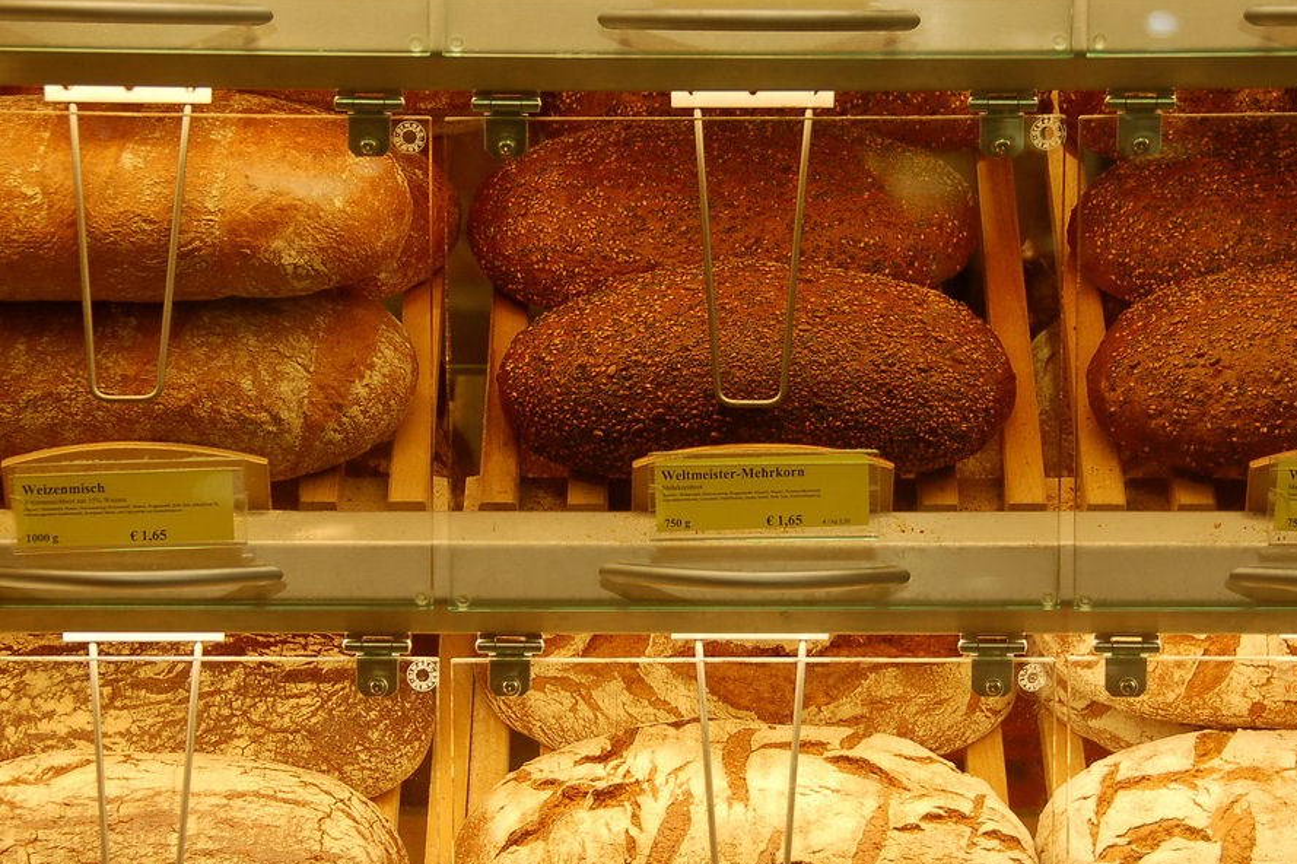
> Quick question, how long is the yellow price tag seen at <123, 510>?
About 98 mm.
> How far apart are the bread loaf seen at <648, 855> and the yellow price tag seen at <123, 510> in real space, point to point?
About 298 mm.
